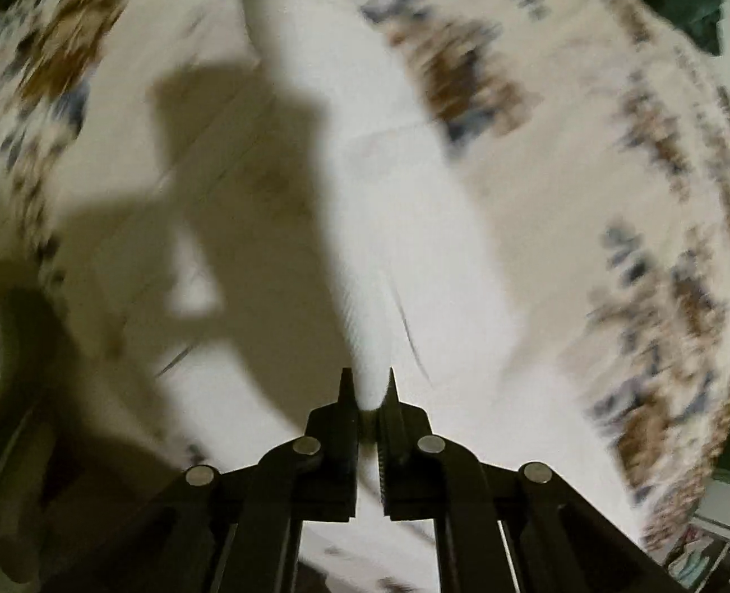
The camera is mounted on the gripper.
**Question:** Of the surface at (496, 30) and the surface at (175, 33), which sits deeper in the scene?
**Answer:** the surface at (496, 30)

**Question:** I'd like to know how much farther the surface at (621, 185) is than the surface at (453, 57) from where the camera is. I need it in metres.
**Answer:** 0.044 m

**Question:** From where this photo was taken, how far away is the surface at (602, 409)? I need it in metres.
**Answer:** 0.279 m

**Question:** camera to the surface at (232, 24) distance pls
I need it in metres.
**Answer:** 0.190 m

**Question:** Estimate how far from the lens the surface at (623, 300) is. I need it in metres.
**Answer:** 0.271 m

